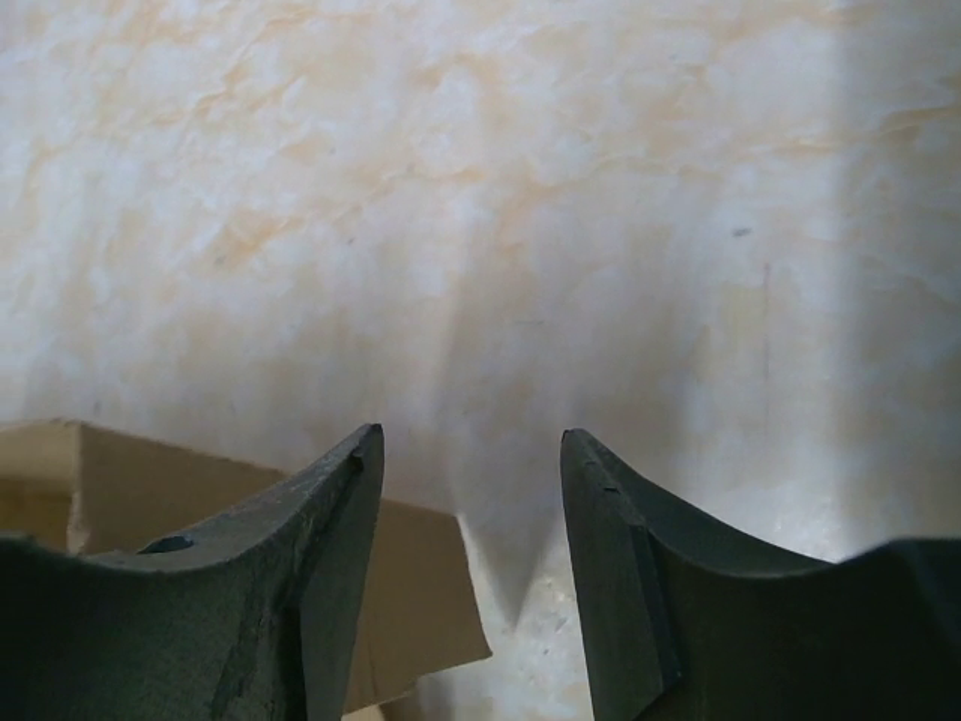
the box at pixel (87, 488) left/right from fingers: 7.7 centimetres to the left
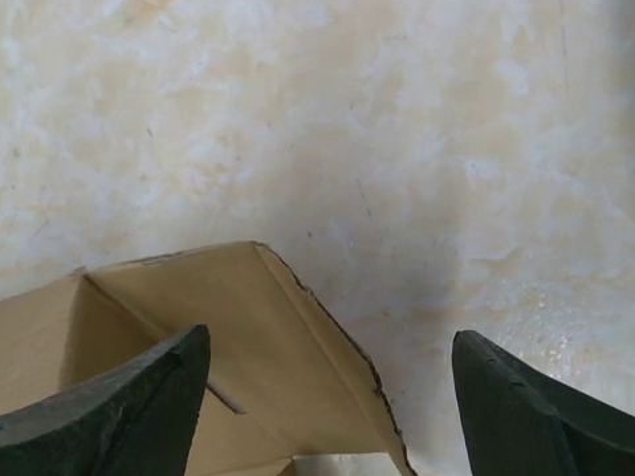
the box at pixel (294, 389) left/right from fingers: 1.5 centimetres to the left
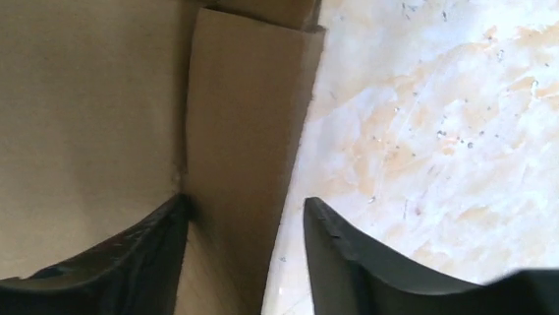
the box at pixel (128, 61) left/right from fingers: 3.6 centimetres to the left
